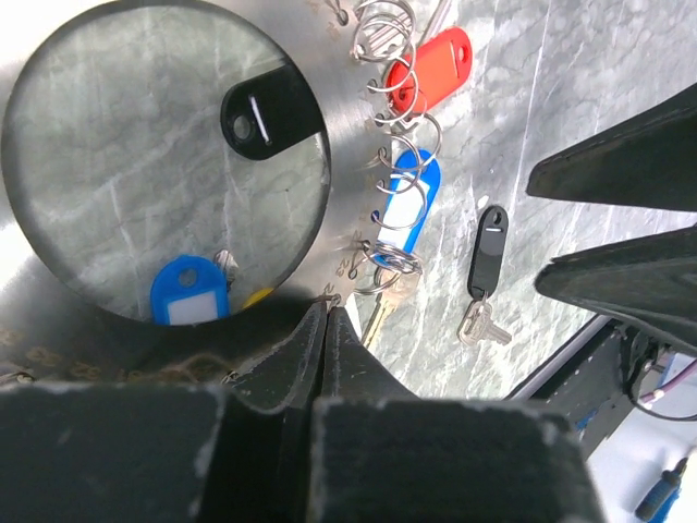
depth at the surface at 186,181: 12 cm
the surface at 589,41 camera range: 23 cm
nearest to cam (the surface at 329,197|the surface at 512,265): the surface at 329,197
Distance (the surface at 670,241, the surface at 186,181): 13 cm
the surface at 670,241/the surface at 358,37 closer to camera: the surface at 670,241
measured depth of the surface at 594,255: 12 cm
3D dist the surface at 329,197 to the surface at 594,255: 8 cm
